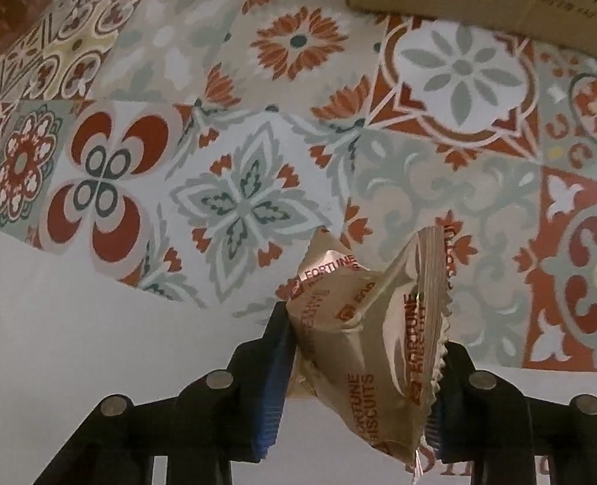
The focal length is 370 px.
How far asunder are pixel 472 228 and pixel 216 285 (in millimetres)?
120

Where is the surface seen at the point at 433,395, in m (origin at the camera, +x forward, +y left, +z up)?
(0.070, -0.028, -0.034)

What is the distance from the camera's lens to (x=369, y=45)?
0.574 ft

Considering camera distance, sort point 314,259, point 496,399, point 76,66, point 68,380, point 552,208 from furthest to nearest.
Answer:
point 76,66, point 68,380, point 552,208, point 314,259, point 496,399

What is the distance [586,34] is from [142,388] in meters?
0.315

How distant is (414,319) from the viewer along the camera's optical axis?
3.10 inches

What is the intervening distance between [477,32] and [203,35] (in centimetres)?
16.7

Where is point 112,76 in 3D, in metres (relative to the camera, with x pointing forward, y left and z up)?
(0.202, 0.128, 0.106)

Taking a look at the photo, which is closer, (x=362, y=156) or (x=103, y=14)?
(x=362, y=156)

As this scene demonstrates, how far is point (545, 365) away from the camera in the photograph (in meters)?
0.133

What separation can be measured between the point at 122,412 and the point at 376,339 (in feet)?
0.201

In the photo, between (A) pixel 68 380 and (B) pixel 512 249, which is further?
(A) pixel 68 380

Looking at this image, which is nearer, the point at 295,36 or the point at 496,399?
the point at 496,399

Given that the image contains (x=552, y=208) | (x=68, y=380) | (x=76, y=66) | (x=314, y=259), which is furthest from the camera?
(x=76, y=66)

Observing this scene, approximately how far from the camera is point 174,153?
0.181m

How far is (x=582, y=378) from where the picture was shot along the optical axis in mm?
128

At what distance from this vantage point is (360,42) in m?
0.176

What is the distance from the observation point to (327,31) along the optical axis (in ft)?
0.597

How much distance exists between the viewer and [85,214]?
0.184 m

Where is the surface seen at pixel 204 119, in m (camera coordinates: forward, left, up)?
(0.182, 0.051, 0.064)

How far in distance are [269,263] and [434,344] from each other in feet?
0.327

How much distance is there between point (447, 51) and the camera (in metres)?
0.169

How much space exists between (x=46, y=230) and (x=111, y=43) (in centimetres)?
13.6
